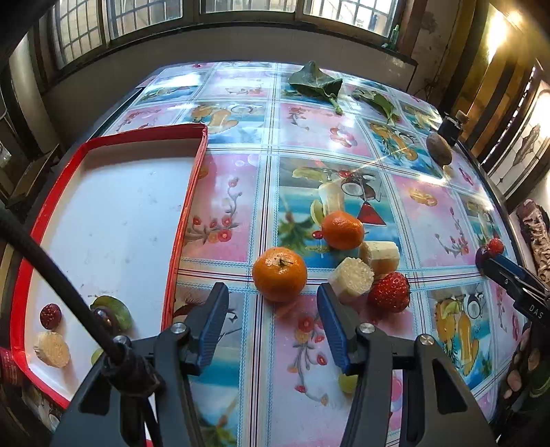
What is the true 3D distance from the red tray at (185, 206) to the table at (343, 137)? About 22.5 cm
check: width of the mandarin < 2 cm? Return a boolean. False
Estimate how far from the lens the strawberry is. About 13.0 cm
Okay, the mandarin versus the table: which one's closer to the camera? The mandarin
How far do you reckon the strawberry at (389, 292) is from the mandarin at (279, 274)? About 8.0 cm
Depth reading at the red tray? About 14.4 cm
